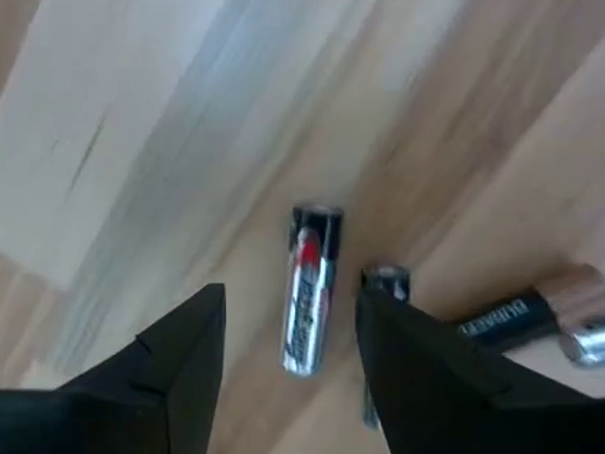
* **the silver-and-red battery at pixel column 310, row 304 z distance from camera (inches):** 5
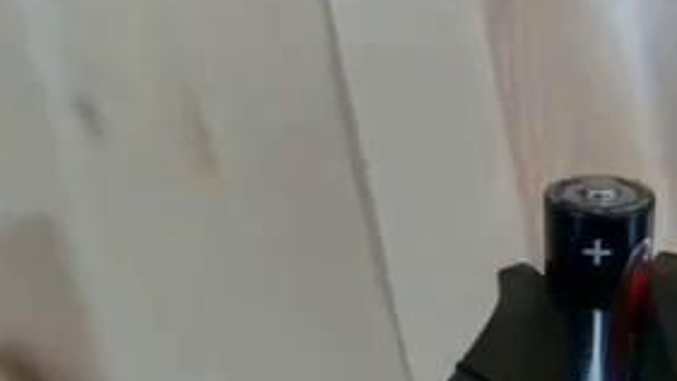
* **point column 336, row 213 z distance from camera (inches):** 10
